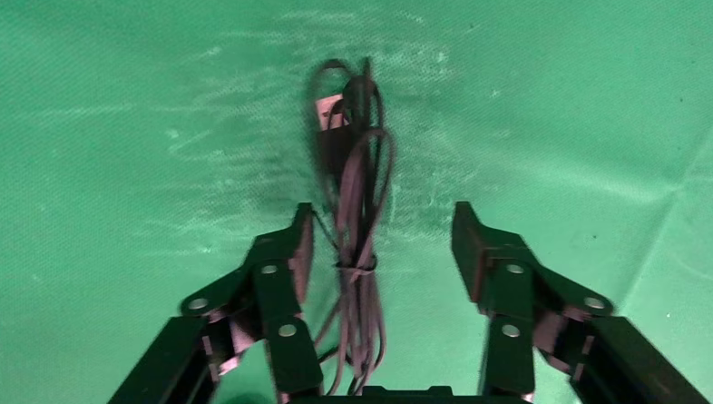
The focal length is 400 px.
**Question:** From where this photo was taken, how far away is point (412, 149)?
**Answer:** approximately 16cm

**Question:** the camera and point (50, 259) less than 20cm apart? Return a boolean.
**Answer:** true

**Question:** Estimate the camera's range to point (395, 280).
**Answer:** approximately 18cm

**Question:** depth of point (203, 152)
**Answer:** approximately 15cm

